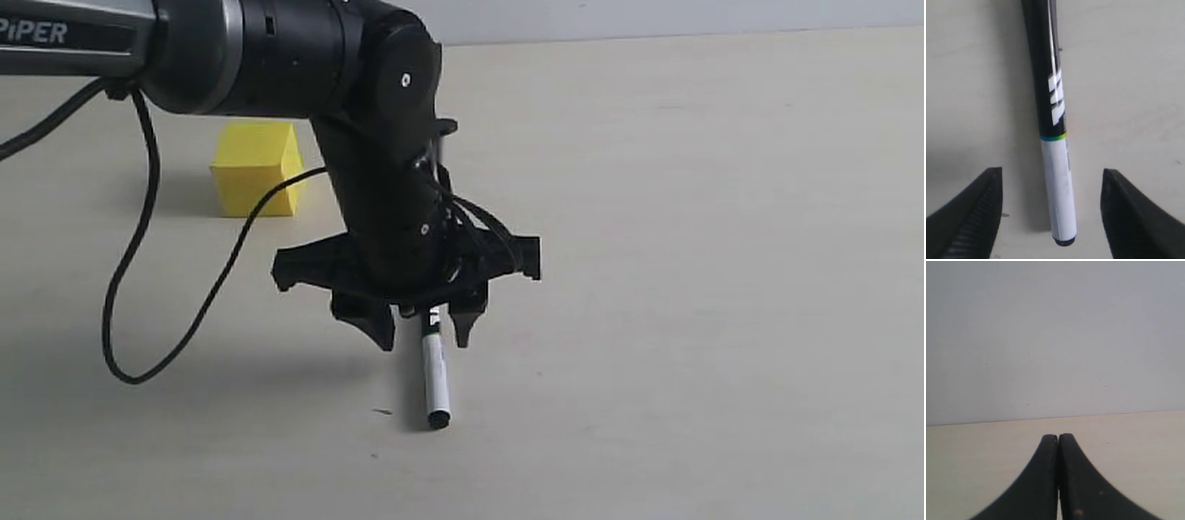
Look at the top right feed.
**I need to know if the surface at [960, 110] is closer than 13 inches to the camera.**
yes

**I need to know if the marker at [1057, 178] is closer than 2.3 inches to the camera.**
no

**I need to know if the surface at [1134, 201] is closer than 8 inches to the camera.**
yes

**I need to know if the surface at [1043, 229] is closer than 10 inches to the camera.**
yes

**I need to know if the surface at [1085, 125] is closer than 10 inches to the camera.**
yes

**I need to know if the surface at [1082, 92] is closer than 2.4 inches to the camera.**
no

